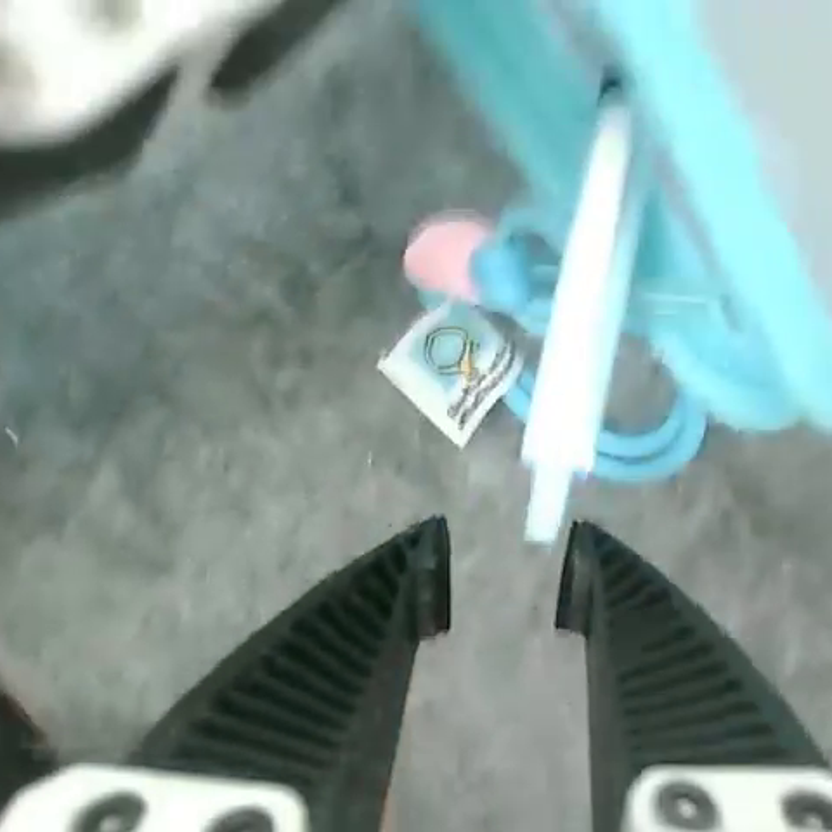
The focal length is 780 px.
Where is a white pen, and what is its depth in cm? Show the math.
Location: (576, 331)
Endpoints: (538, 542), (631, 113)
Apparent size = √((631 − 538)² + (542 − 113)²) = 439 px
Actual size ≈ 6.2 cm
Depth = focal length × actual size ÷ apparent size = 780 × 6.2 ÷ 439 = 11.0 cm
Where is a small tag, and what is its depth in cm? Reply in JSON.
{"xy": [455, 371], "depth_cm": 19.4}
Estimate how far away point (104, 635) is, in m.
0.213
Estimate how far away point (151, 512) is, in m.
0.207
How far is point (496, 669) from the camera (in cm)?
22.2
